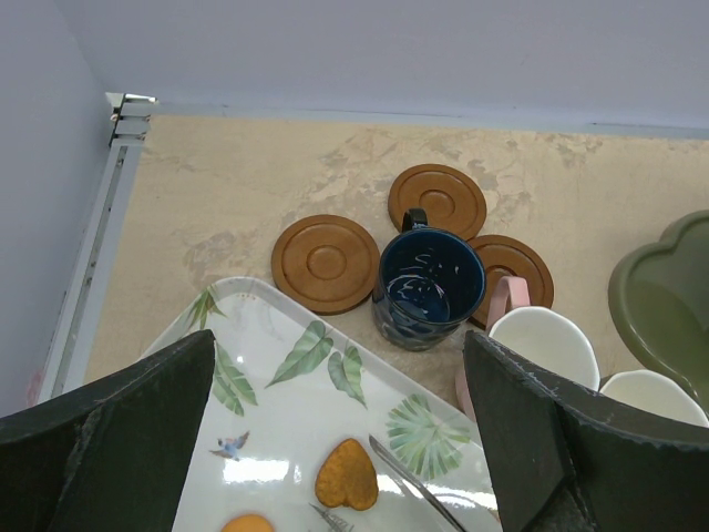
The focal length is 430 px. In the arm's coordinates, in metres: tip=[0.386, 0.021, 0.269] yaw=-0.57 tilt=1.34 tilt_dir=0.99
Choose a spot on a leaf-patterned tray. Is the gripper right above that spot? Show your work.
Leaf-patterned tray: at (299, 388)
Spot straight below the gripper: (328, 437)
Gap right in the picture ≈ -0.026 m
Gap up in the picture ≈ 0.041 m
Picture right, in the arm's axes = (cos(yaw), sin(yaw)) = (cos(-0.57), sin(-0.57)) = (0.842, -0.540)
Picture up, in the arm's axes = (-sin(yaw), cos(yaw)) = (0.540, 0.842)
Move = gap right * picture right + gap up * picture up = -0.026 * (0.842, -0.540) + 0.041 * (0.540, 0.842) = (0.000, 0.049) m
Target = tip + move = (0.386, 0.021) + (0.000, 0.049) = (0.386, 0.070) m
Length of the move = sqrt(0.000^2 + 0.049^2) = 0.049 m
Lined up (within 0.02 m)? 0.049 >= 0.02, so no
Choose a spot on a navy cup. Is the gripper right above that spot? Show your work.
Navy cup: at (429, 288)
Spot straight below the gripper: (328, 437)
Gap right in the picture ≈ 0.091 m
Gap up in the picture ≈ 0.132 m
Picture right, in the arm's axes = (cos(yaw), sin(yaw)) = (cos(-0.57), sin(-0.57)) = (0.842, -0.540)
Picture up, in the arm's axes = (-sin(yaw), cos(yaw)) = (0.540, 0.842)
Move = gap right * picture right + gap up * picture up = 0.091 * (0.842, -0.540) + 0.132 * (0.540, 0.842) = (0.148, 0.062) m
Target = tip + move = (0.386, 0.021) + (0.148, 0.062) = (0.534, 0.083) m
Length of the move = sqrt(0.148^2 + 0.062^2) = 0.160 m
Lined up (within 0.02 m)? 0.160 >= 0.02, so no
